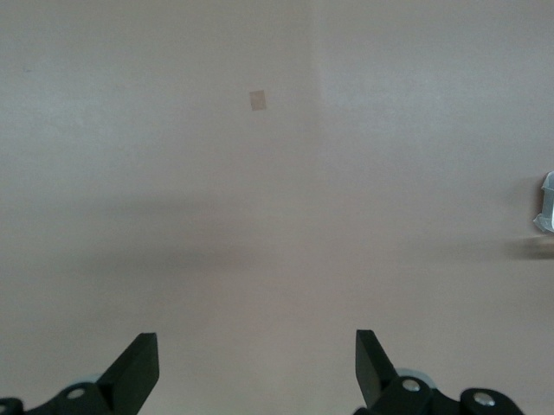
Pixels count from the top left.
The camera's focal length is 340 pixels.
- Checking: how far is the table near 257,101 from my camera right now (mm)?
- It's 540 millimetres away.
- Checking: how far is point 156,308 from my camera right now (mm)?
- It's 607 millimetres away.
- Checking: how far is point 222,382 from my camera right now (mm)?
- It's 635 millimetres away.
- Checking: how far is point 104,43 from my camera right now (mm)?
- It's 524 millimetres away.
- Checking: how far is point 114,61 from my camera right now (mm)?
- It's 529 millimetres away.
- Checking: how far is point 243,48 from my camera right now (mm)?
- It's 525 millimetres away.
